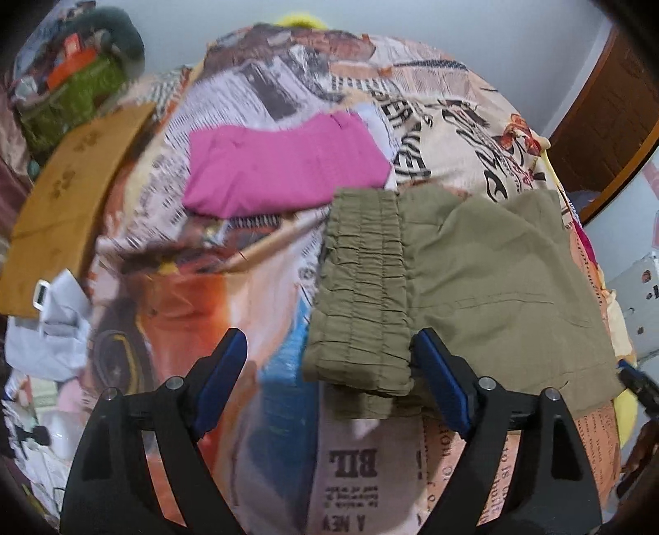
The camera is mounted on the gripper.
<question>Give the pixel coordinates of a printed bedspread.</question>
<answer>[350, 465]</answer>
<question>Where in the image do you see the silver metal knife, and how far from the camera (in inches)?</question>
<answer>The camera can't see the silver metal knife from here.</answer>
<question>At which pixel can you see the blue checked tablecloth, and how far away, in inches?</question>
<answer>I don't see a blue checked tablecloth.</answer>
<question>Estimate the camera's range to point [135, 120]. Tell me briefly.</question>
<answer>The camera is separated from point [135, 120] by 14.3 inches.</answer>
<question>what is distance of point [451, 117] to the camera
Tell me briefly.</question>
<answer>Looking through the camera, point [451, 117] is about 12.6 inches away.</answer>
